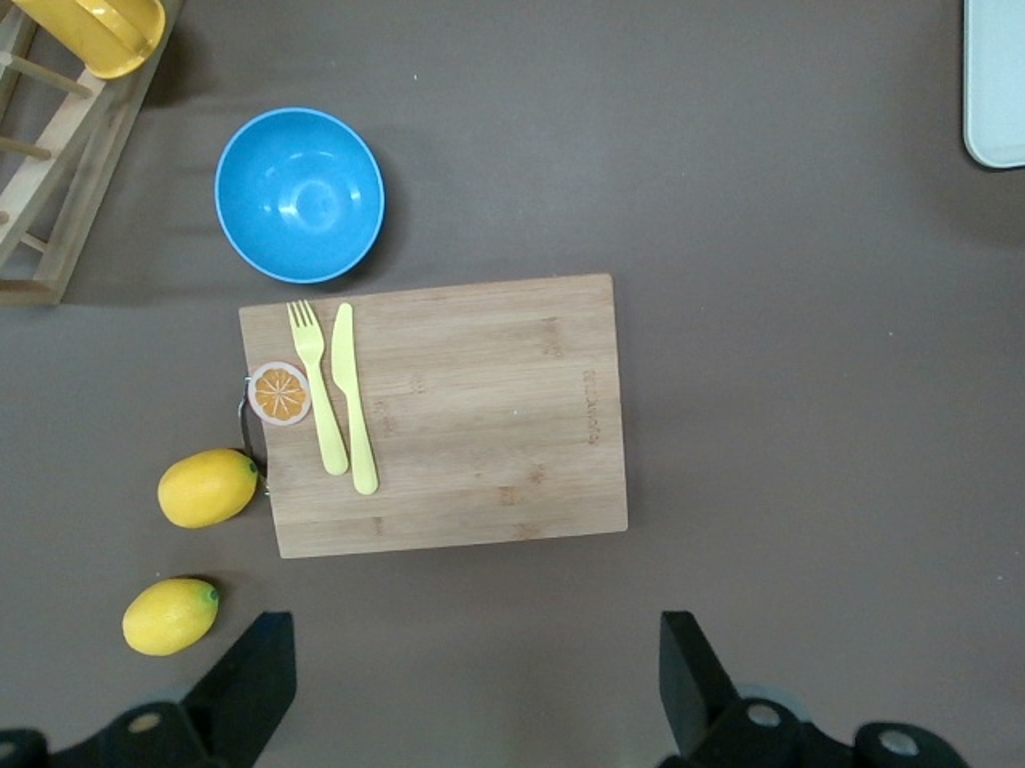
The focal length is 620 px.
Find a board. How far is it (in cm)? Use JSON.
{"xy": [465, 416], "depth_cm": 56.2}
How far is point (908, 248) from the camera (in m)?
0.548
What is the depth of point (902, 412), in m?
0.572
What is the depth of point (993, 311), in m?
0.557
